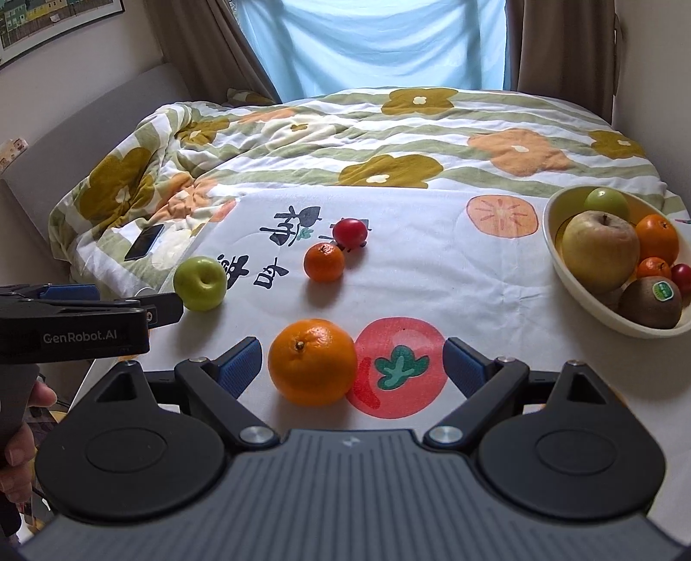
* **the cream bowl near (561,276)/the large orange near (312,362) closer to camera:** the large orange
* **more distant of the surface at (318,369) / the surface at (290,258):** the surface at (290,258)
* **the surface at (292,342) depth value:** 20 cm
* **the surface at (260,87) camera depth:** 146 cm
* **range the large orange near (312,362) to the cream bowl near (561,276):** 20 cm
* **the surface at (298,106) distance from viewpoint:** 111 cm
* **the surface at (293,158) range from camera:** 90 cm
